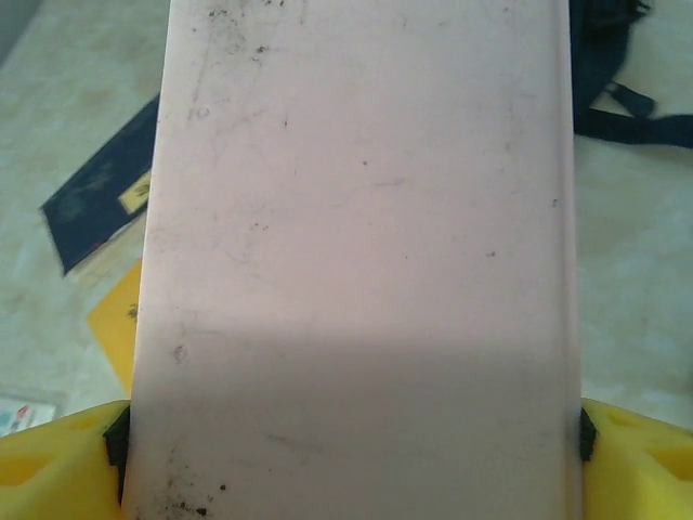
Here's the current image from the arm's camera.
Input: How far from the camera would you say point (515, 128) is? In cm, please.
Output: ~8.5cm
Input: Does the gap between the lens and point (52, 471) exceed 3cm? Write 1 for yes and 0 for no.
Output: 1
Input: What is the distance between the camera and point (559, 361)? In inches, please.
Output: ~3.1in
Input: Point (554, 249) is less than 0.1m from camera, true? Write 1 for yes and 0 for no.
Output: 1
